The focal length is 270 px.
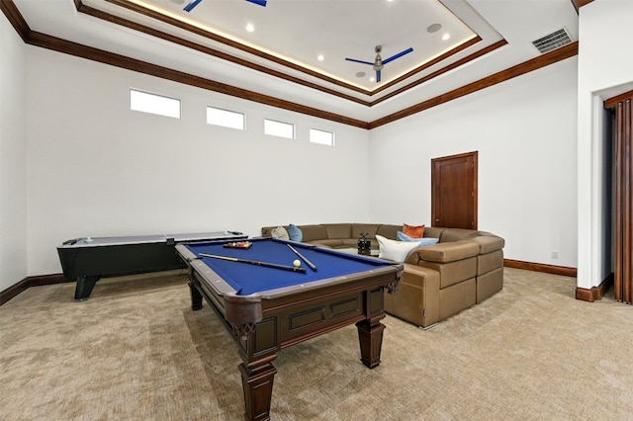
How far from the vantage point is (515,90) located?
4926 millimetres

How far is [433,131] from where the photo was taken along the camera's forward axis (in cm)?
623

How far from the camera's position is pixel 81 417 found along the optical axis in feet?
4.92

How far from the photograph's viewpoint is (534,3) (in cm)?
323

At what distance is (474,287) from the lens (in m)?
3.09

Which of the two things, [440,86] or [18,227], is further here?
[440,86]

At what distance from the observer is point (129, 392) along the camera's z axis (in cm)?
171

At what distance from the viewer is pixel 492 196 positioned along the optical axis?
207 inches

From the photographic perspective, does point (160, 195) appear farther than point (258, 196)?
No

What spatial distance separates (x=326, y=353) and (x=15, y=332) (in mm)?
2937

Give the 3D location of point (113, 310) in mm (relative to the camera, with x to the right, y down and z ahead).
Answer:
(-2347, 1159, 3068)

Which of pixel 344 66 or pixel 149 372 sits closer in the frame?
pixel 149 372

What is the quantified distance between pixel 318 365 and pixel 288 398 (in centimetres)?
41

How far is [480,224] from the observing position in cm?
544

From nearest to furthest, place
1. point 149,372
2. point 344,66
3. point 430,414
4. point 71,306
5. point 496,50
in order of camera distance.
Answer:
point 430,414 < point 149,372 < point 71,306 < point 496,50 < point 344,66

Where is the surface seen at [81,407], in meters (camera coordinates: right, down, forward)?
(-1.40, 1.17, 1.58)

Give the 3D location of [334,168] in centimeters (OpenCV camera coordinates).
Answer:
(50, -115, 724)

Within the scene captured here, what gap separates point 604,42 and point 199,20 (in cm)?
519

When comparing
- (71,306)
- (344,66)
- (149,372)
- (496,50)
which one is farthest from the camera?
(344,66)

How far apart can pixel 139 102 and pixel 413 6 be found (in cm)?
465

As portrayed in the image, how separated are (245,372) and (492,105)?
20.3 ft

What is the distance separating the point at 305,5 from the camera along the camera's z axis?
351 cm

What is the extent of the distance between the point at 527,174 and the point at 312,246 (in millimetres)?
4481
